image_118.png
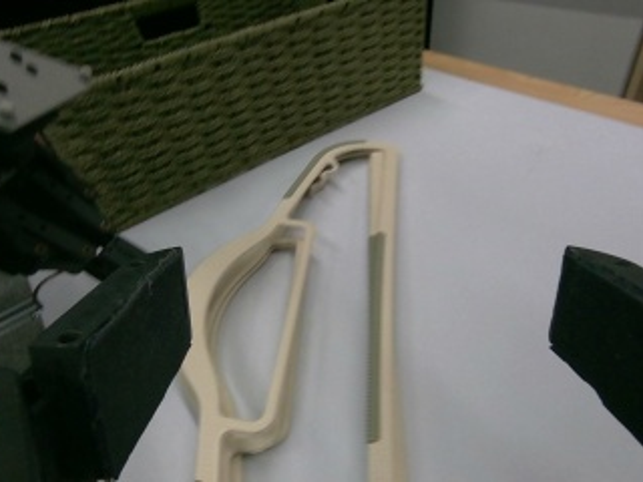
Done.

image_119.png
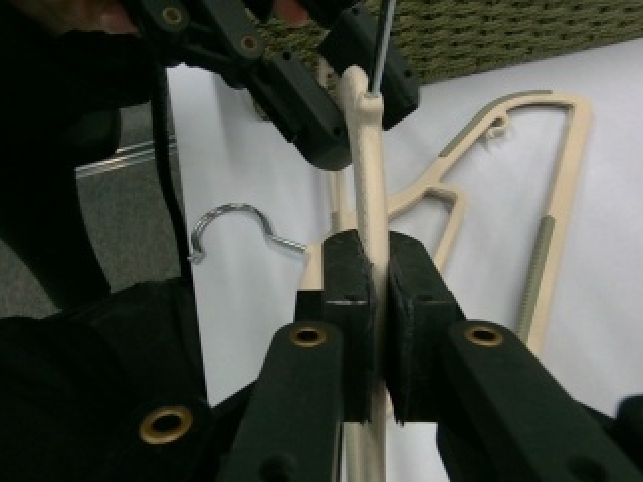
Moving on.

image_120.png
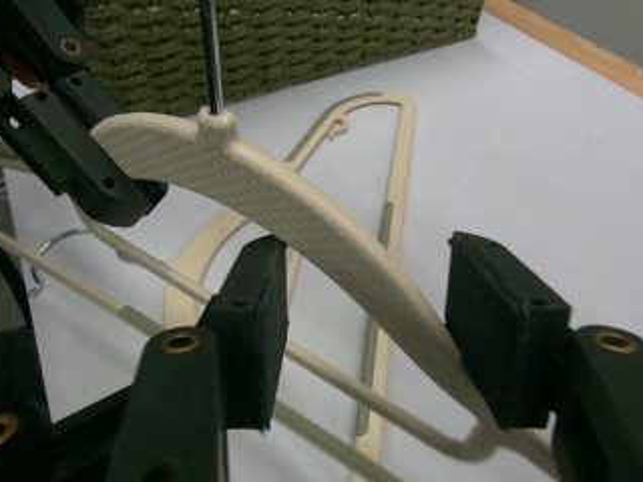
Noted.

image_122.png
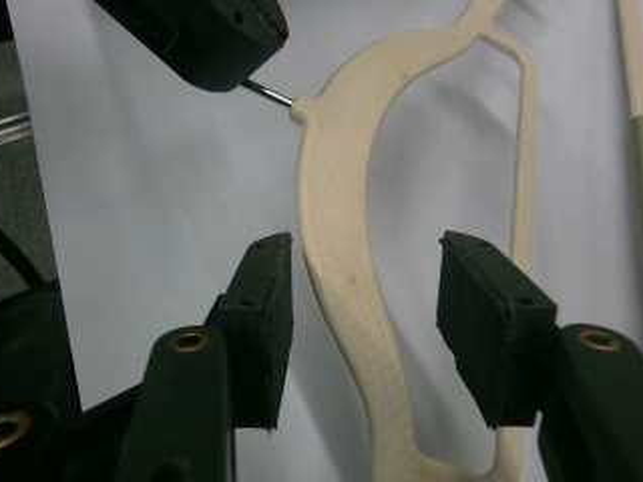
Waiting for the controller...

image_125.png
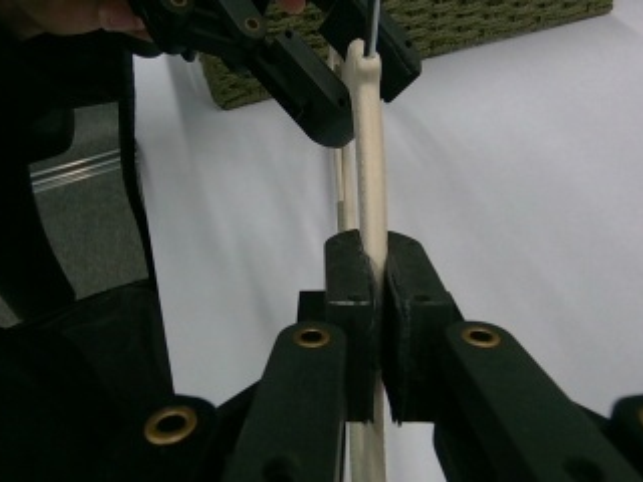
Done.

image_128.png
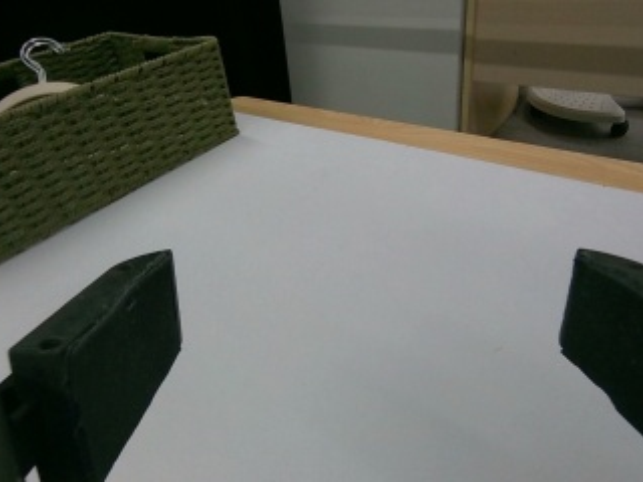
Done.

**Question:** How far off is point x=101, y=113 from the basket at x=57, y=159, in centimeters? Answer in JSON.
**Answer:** {"estimate_cm": 6.3}

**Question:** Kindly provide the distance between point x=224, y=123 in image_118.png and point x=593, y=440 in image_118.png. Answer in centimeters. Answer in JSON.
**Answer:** {"estimate_cm": 34.1}

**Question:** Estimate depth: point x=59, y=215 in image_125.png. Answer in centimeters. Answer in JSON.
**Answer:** {"estimate_cm": 123.8}

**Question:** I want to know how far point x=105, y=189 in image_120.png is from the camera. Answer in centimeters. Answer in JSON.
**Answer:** {"estimate_cm": 9.7}

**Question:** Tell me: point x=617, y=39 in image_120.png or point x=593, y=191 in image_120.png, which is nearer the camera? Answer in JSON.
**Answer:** {"estimate": "point x=593, y=191 in image_120.png"}

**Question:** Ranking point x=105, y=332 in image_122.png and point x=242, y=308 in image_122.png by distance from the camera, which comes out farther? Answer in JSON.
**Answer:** {"estimate": "point x=105, y=332 in image_122.png"}

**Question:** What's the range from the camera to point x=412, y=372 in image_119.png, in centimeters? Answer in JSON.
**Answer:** {"estimate_cm": 7.7}

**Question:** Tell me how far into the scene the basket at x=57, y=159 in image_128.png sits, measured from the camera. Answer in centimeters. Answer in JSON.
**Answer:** {"estimate_cm": 42.4}

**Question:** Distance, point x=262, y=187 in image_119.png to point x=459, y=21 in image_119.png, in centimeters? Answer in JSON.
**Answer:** {"estimate_cm": 19.4}

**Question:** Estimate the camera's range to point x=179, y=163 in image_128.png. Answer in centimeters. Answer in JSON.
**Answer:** {"estimate_cm": 53.0}

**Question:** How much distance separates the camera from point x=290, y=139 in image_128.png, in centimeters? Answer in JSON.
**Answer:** {"estimate_cm": 55.4}

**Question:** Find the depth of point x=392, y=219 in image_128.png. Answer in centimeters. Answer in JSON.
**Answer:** {"estimate_cm": 38.5}

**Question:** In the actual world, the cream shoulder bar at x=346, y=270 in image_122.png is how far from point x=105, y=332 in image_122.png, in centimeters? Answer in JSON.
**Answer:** {"estimate_cm": 8.6}

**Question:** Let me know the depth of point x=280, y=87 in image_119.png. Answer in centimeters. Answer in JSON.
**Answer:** {"estimate_cm": 13.6}

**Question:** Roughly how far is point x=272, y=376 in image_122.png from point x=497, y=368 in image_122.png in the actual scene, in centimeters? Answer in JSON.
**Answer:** {"estimate_cm": 3.8}

